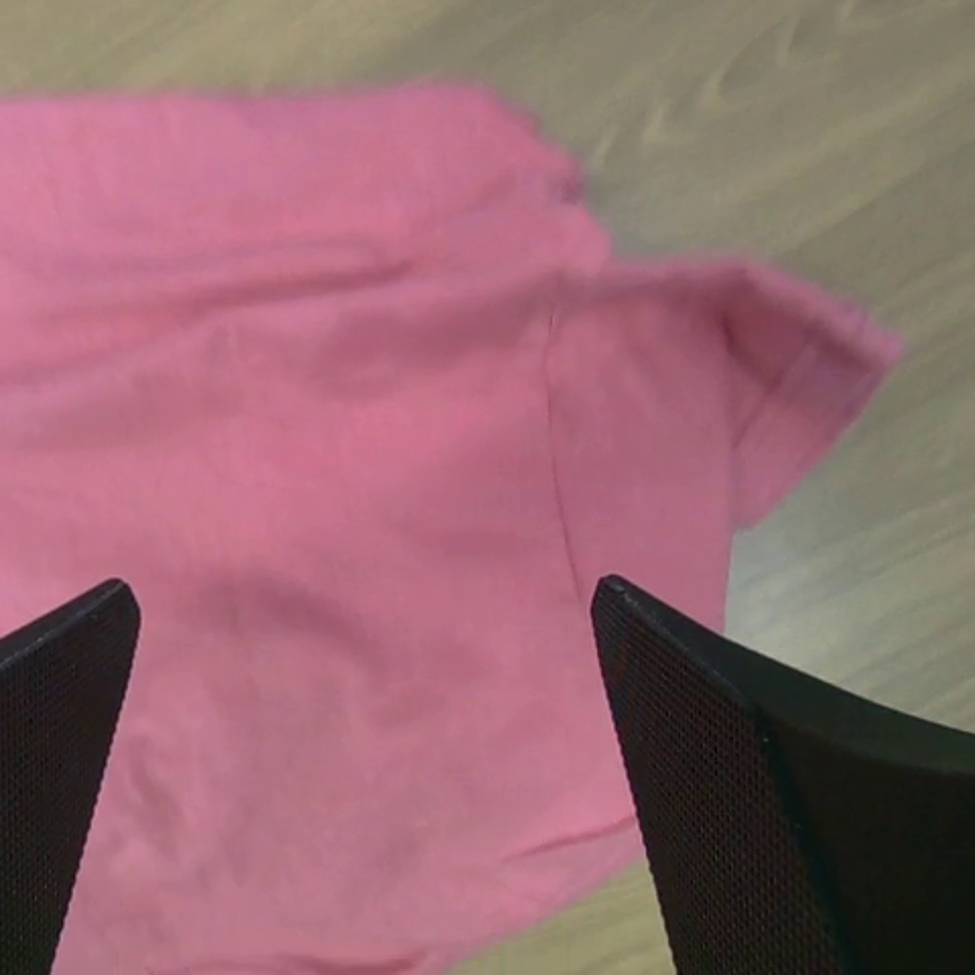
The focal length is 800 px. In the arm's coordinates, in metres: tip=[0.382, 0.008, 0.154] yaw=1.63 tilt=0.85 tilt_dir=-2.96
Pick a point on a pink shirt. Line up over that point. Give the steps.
Pink shirt: pixel (311, 366)
Spot straight below the gripper: (426, 533)
Offset right in the picture ~ -0.041 m
Offset up in the picture ~ 0.062 m
Picture right, in the arm's axes = (cos(yaw), sin(yaw)) = (cos(1.63), sin(1.63)) = (-0.059, 0.998)
Picture up, in the arm's axes = (-sin(yaw), cos(yaw)) = (-0.998, -0.059)
Move = offset right * picture right + offset up * picture up = -0.041 * (-0.059, 0.998) + 0.062 * (-0.998, -0.059) = (-0.059, -0.045) m
New position = tip + move = (0.382, 0.008) + (-0.059, -0.045) = (0.323, -0.037) m
Distance to move = sqrt((-0.059)**2 + (-0.045)**2) = 0.074 m
Lined up before the move (within 0.02 m)? 0.074 >= 0.02, so no
